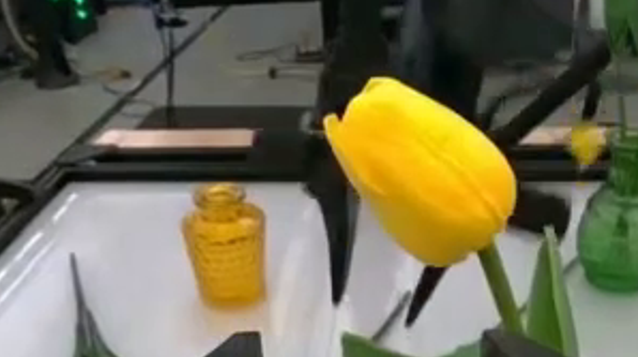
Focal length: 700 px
Query: The yellow tulip at pixel <429, 169>: how long, in millimeters? Just the number.
Result: 45
Query: What's the camera's distance to the yellow tulip at pixel <429, 169>, in millimeters? Just the number.
Result: 153
Query: In the real world, how wide is the yellow tulip at pixel <429, 169>, in millimeters? Just the number.
Result: 29
